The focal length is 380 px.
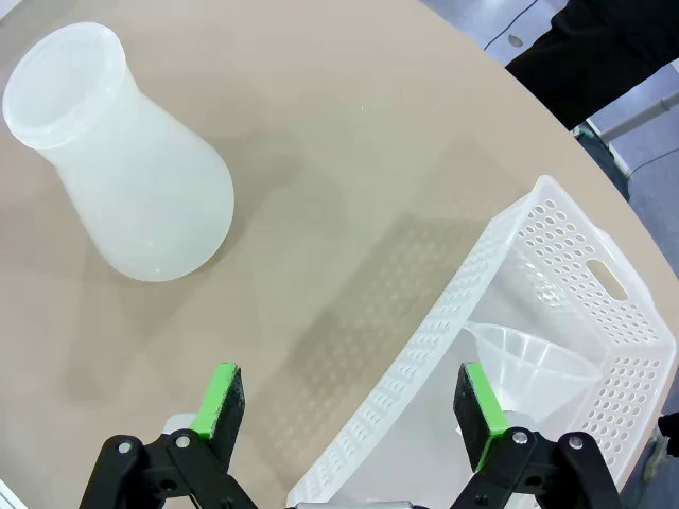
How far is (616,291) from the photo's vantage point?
31.5 centimetres

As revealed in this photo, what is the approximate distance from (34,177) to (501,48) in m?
1.578

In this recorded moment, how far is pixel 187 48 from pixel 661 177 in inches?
89.45

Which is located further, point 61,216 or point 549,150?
point 549,150

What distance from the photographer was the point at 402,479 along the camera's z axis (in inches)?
10.05

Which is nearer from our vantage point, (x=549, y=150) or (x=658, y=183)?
(x=549, y=150)

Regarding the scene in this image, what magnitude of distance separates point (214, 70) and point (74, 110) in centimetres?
21.1

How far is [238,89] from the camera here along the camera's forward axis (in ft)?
0.895

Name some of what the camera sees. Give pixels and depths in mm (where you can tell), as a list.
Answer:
- clear funnel (536, 366)
- flask (157, 186): 156 mm

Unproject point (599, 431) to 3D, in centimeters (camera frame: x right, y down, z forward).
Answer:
(22.7, 15.0, 26.1)

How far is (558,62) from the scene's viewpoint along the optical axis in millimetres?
657

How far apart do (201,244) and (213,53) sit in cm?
16.9

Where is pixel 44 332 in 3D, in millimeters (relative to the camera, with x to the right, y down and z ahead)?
(-223, 53, 222)

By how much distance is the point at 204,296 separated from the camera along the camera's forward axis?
24.9 cm

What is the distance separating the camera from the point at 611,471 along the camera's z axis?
0.219 m

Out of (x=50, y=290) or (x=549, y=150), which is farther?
(x=549, y=150)

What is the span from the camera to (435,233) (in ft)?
0.937

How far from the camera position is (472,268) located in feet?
0.818
